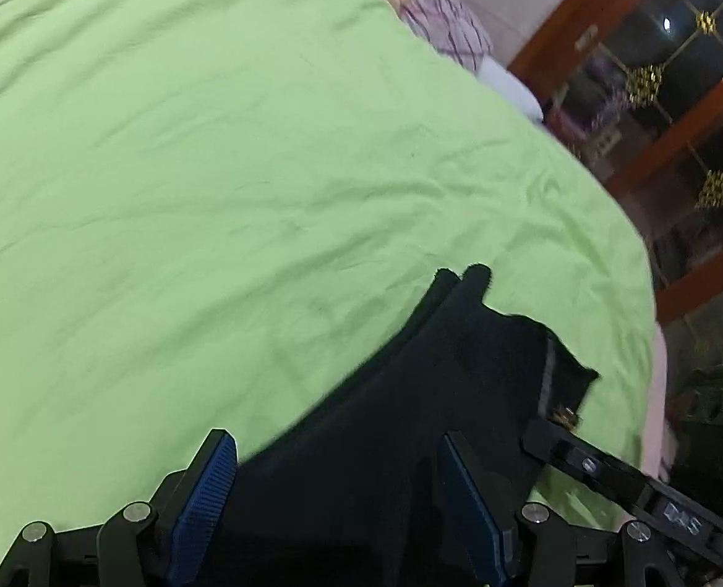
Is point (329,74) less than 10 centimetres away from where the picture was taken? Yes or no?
No

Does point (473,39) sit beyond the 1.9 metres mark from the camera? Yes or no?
No

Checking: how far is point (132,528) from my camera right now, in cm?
5.7 centimetres

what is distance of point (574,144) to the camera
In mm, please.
1922 millimetres

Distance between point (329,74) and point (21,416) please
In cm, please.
31.7 centimetres

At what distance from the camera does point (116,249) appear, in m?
0.140 metres

